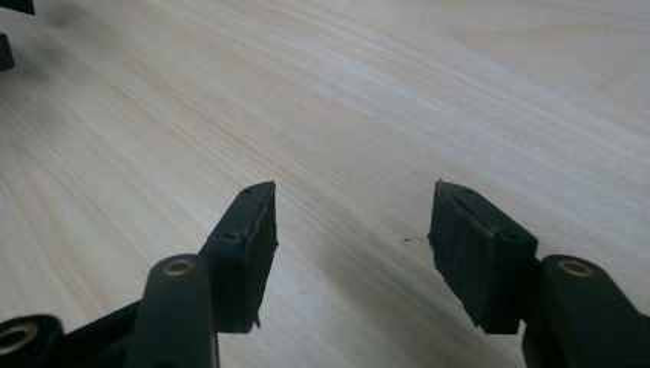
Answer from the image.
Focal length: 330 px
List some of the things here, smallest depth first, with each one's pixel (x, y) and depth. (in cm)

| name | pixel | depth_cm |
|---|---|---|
| black plastic part | [173, 327] | 5.8 |
| black plastic part | [595, 325] | 6.2 |
| black plastic part | [239, 250] | 7.7 |
| black plastic part | [482, 253] | 8.6 |

